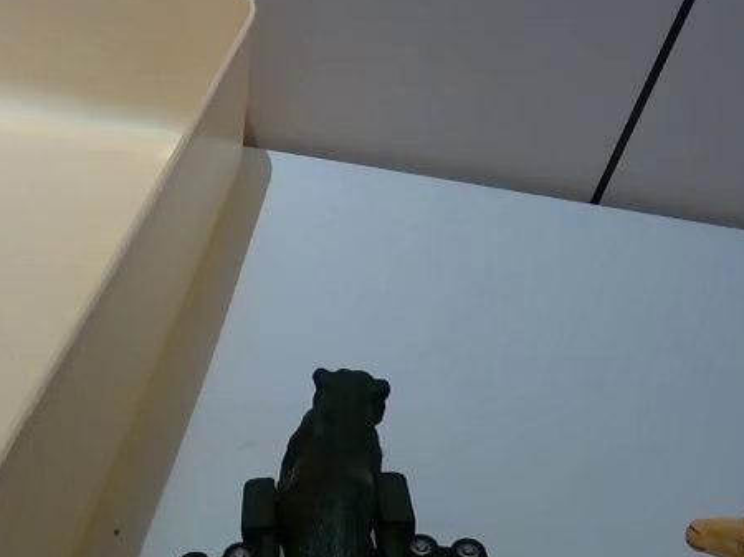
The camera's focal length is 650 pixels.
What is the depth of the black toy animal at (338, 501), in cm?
15.8
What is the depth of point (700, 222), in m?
0.334
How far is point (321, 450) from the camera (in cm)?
16.5
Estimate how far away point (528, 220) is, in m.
0.315
